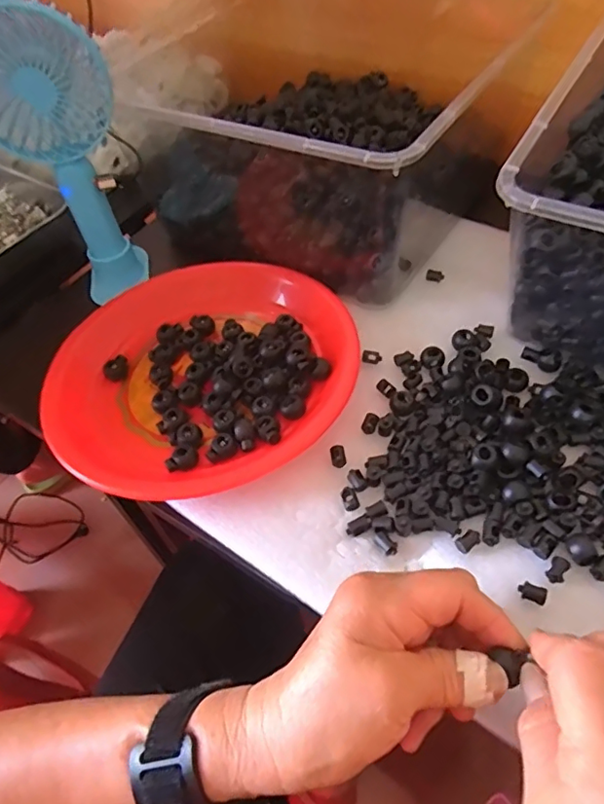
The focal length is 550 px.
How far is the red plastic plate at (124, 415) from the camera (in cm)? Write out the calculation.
Opposite edges: (43, 382), (356, 382)
True size ~ 23.3 cm
Size in the image = 356 - 43 = 313 px
Depth = focal length * true size / size in the image = 550 * 23.3 / 313 = 40.9 cm
